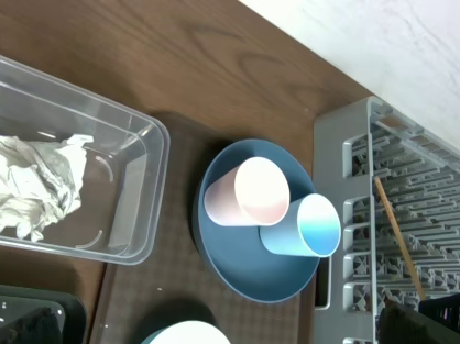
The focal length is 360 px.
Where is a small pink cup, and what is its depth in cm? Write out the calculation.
Location: (248, 197)
Edge pixels: (246, 161), (246, 225)
Size in pixels = 225 - 161 = 64 px
Real size ~ 7.0 cm
Distance = focal length * real size / size in pixels = 360 * 7.0 / 64 = 39.4 cm
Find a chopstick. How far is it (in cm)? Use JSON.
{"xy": [376, 180], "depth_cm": 52.6}
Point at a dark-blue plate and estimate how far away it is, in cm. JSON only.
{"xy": [266, 276], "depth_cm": 47.0}
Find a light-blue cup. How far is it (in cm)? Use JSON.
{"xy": [288, 240], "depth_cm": 43.0}
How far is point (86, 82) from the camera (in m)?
0.40
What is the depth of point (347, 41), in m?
0.62
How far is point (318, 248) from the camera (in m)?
0.44
